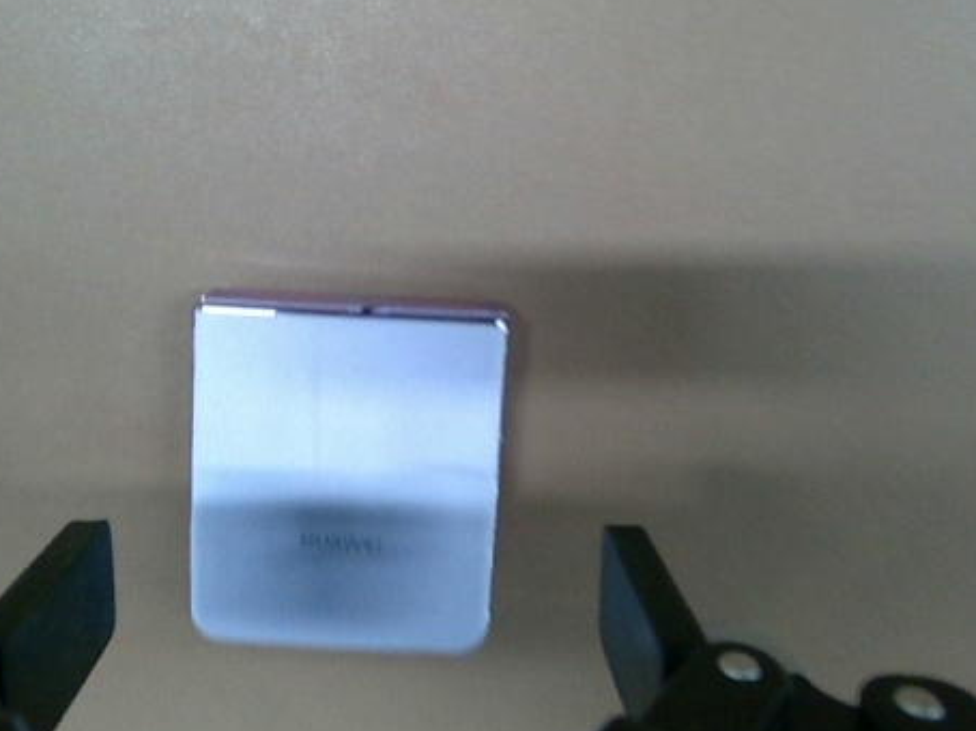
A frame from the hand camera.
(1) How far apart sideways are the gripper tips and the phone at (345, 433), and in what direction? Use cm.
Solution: 0.7 left
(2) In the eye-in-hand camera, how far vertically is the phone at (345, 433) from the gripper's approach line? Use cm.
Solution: 1.1 up
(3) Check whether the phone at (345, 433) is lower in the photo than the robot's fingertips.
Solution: no
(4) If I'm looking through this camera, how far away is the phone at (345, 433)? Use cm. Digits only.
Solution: 19.8
